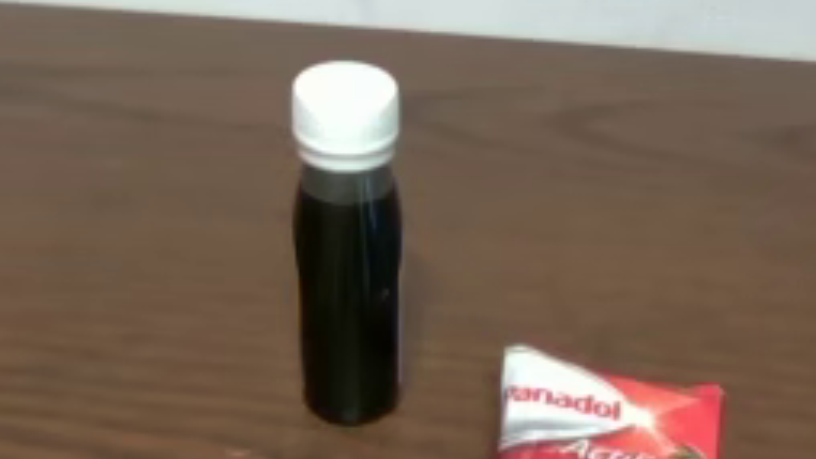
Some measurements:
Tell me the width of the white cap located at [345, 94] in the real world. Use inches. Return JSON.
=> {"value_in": 1.1}
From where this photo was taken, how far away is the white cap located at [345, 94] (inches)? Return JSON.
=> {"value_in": 11.4}
